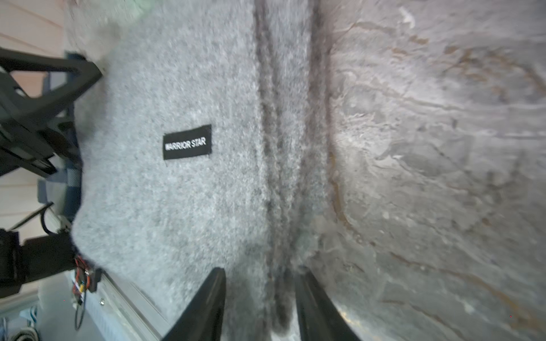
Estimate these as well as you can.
Is a grey scarf visible? Answer yes or no.
yes
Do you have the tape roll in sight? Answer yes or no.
no
